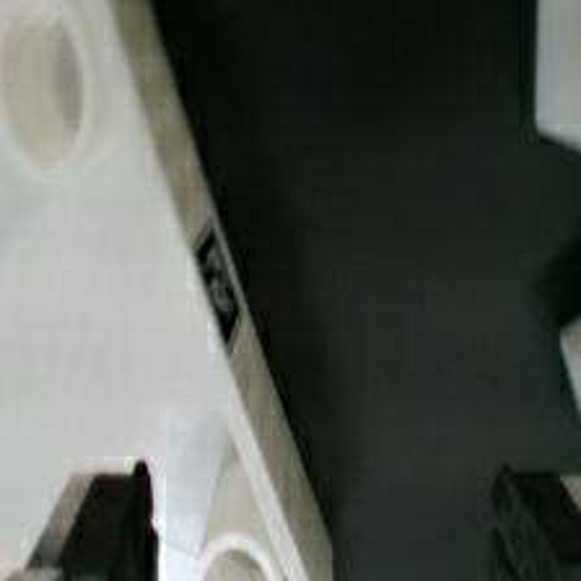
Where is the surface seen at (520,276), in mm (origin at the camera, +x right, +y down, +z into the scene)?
(83, -2, 152)

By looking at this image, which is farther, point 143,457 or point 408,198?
point 143,457

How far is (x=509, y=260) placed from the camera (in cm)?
15.2

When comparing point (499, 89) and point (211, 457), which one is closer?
point (499, 89)

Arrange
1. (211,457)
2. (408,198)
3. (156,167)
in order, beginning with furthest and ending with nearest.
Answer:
1. (211,457)
2. (408,198)
3. (156,167)

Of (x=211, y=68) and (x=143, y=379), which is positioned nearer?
(x=211, y=68)

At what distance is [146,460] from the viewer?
0.568 feet

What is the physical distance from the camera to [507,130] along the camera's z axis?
0.471 ft

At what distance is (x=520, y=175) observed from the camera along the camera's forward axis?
0.146 metres

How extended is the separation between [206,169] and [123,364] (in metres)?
0.057

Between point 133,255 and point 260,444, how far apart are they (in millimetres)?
65

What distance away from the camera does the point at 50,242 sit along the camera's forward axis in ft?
0.517

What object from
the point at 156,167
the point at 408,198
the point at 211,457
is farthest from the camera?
the point at 211,457

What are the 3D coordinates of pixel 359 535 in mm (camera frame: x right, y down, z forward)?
(28, 60, 176)

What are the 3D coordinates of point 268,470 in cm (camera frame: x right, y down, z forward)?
(-0.9, 3.5, 13.9)

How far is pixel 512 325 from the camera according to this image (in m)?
0.156

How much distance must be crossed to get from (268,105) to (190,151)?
0.030 metres

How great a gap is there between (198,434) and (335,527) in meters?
0.063

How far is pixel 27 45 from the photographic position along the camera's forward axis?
0.465 ft

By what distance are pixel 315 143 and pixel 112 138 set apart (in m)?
0.071

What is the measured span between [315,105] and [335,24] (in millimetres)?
17

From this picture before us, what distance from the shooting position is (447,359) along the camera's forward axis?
0.524 ft

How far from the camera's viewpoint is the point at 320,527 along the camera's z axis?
0.170 metres
